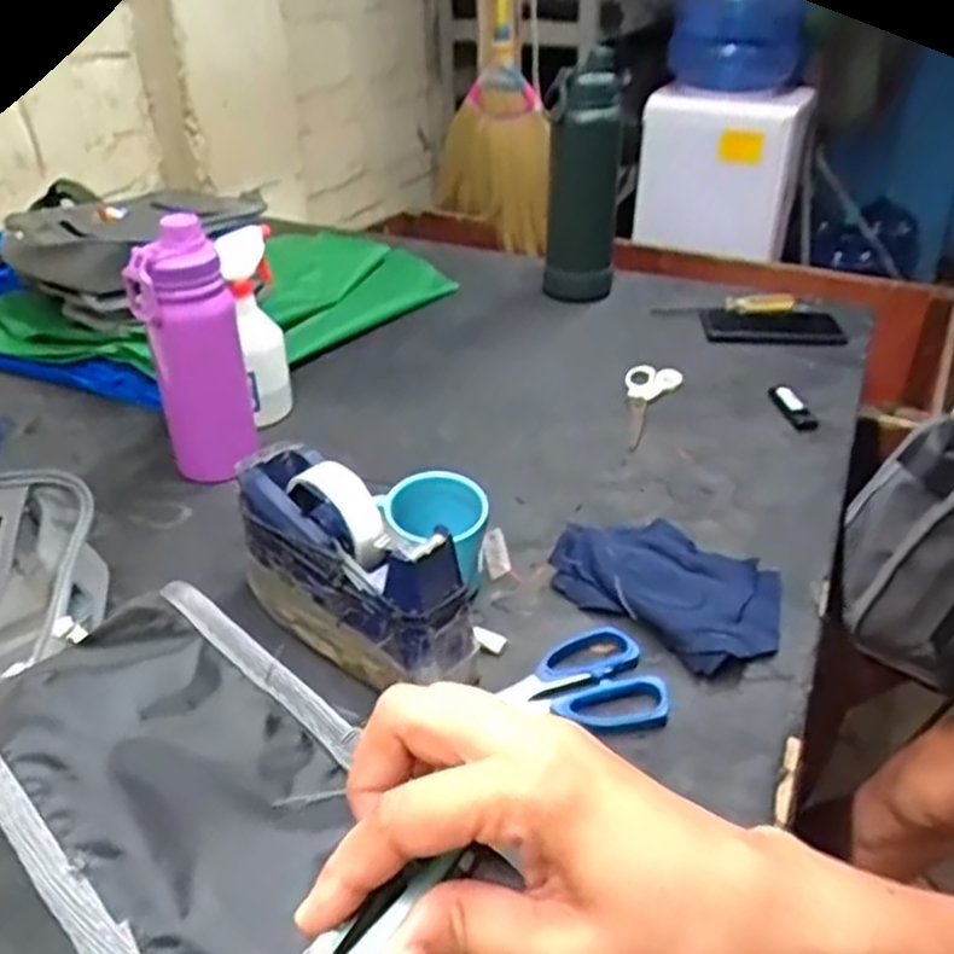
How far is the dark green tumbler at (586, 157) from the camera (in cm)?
109.0
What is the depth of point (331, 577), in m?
0.570
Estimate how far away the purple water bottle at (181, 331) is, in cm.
77.5
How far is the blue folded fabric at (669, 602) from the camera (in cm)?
66.1
